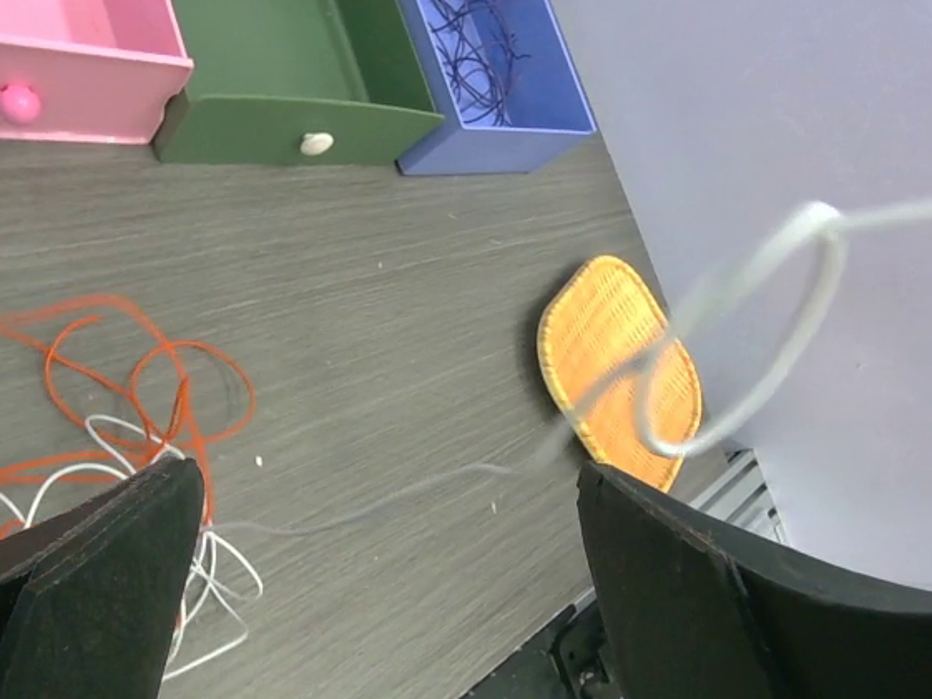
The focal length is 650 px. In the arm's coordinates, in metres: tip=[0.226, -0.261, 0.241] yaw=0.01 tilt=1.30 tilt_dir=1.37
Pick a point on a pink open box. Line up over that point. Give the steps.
Pink open box: at (88, 93)
Spot straight below the gripper: (121, 561)
Error right in the image ≈ -0.060 m
Error up in the image ≈ 0.217 m
Image right, in the arm's axes = (cos(yaw), sin(yaw)) = (cos(0.01), sin(0.01)) = (1.000, 0.010)
Image up, in the arm's axes = (-sin(yaw), cos(yaw)) = (-0.010, 1.000)
Move = error right · image right + error up · image up = -0.060 · (1.000, 0.010) + 0.217 · (-0.010, 1.000) = (-0.062, 0.216) m
New position = tip + move = (0.226, -0.261) + (-0.062, 0.216) = (0.164, -0.045) m
Length of the move = √((-0.062)² + 0.216²) = 0.225 m
Lined up before the move (within 0.02 m)? 0.225 ≥ 0.02, so no
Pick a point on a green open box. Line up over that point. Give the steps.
Green open box: at (268, 62)
Spot straight below the gripper: (121, 561)
Error right in the image ≈ 0.046 m
Error up in the image ≈ 0.337 m
Image right, in the arm's axes = (cos(yaw), sin(yaw)) = (cos(0.01), sin(0.01)) = (1.000, 0.010)
Image up, in the arm's axes = (-sin(yaw), cos(yaw)) = (-0.010, 1.000)
Move = error right · image right + error up · image up = 0.046 · (1.000, 0.010) + 0.337 · (-0.010, 1.000) = (0.043, 0.337) m
New position = tip + move = (0.226, -0.261) + (0.043, 0.337) = (0.269, 0.076) m
Length of the move = √(0.043² + 0.337²) = 0.340 m
Lined up before the move (within 0.02 m)? 0.340 ≥ 0.02, so no
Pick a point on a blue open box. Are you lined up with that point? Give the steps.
Blue open box: at (484, 145)
Spot straight below the gripper: (121, 561)
Error right in the image ≈ 0.201 m
Error up in the image ≈ 0.311 m
Image right, in the arm's axes = (cos(yaw), sin(yaw)) = (cos(0.01), sin(0.01)) = (1.000, 0.010)
Image up, in the arm's axes = (-sin(yaw), cos(yaw)) = (-0.010, 1.000)
Move = error right · image right + error up · image up = 0.201 · (1.000, 0.010) + 0.311 · (-0.010, 1.000) = (0.198, 0.313) m
New position = tip + move = (0.226, -0.261) + (0.198, 0.313) = (0.424, 0.052) m
Length of the move = √(0.198² + 0.313²) = 0.370 m
Lined up (within 0.02 m)? 0.370 ≥ 0.02, so no
